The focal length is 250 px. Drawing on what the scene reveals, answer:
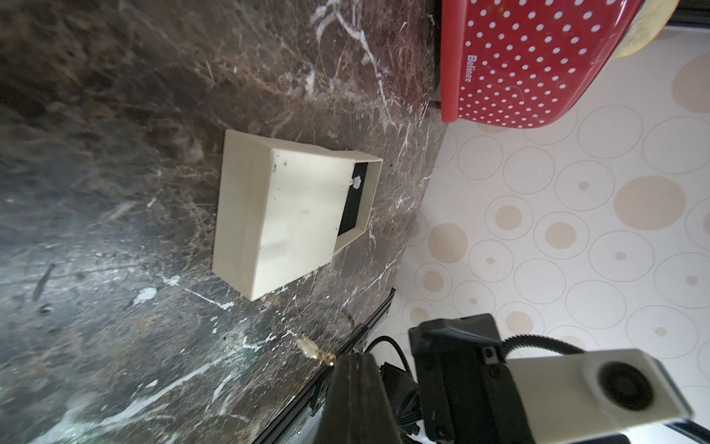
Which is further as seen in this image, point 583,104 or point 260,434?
point 583,104

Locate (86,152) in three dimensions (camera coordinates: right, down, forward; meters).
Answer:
(-0.094, -0.023, 0.088)

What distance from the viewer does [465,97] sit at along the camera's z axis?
1.318 ft

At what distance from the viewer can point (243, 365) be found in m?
0.213

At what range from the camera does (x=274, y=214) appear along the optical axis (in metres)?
0.130

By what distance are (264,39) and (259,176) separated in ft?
0.230

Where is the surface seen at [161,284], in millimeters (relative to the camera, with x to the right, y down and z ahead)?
(-98, 30, 128)

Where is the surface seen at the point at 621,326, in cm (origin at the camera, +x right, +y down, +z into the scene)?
(58.7, 21.6, 55.9)

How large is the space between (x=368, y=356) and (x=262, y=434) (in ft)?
0.975

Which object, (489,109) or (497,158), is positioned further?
(497,158)

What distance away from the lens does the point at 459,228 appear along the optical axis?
0.691 metres

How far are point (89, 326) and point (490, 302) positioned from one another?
2.466 feet

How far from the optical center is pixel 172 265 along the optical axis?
0.129 meters

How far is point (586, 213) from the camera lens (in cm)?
57.4

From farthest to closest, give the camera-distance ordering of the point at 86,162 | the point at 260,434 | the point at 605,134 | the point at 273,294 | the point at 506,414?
the point at 605,134
the point at 260,434
the point at 273,294
the point at 506,414
the point at 86,162

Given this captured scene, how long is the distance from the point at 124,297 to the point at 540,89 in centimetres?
45.7

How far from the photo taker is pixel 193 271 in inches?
5.57

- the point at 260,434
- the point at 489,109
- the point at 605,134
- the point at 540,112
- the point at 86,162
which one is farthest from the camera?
the point at 605,134

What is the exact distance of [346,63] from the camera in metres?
0.198

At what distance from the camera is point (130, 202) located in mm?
104

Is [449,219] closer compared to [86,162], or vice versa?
[86,162]

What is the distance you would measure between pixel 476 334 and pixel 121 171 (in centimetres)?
20.0

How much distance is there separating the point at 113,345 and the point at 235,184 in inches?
3.51
